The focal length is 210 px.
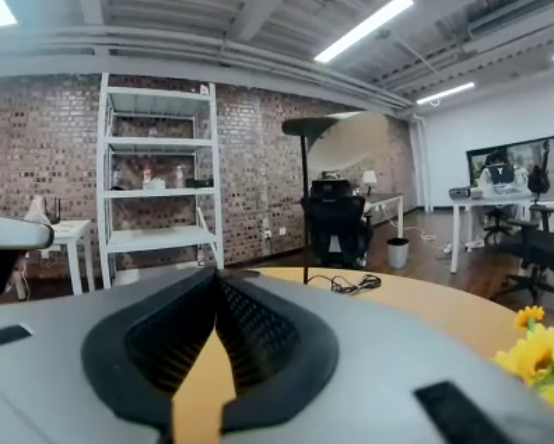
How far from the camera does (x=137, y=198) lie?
185.5 centimetres

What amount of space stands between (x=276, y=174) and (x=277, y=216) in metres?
0.56

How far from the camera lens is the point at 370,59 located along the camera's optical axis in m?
2.95

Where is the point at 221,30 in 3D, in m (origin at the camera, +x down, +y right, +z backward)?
(-2.272, -0.526, -1.821)

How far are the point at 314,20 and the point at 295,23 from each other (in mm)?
230

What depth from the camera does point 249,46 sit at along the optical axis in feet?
5.96

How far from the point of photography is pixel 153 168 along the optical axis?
74.78 inches

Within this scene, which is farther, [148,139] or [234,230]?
[234,230]

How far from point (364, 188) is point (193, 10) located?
3707 millimetres

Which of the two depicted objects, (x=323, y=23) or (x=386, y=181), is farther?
(x=386, y=181)

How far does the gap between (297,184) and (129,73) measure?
8.584 feet

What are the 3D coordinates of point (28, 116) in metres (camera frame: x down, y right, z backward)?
(-0.950, -2.524, -1.028)

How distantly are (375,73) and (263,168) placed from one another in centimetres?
311.0

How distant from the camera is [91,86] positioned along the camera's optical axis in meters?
1.37

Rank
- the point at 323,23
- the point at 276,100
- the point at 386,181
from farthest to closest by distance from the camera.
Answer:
the point at 386,181, the point at 276,100, the point at 323,23

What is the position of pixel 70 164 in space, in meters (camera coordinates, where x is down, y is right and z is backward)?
(-0.473, -2.040, -1.419)

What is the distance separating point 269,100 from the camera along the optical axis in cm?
265.1

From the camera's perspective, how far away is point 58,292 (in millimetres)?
1363

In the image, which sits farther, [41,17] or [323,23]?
[323,23]

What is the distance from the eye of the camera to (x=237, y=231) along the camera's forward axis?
2564 millimetres

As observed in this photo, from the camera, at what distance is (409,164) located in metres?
5.22

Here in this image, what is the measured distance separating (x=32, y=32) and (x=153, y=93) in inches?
59.95

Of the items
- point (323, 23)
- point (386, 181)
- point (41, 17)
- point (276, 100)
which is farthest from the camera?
point (386, 181)
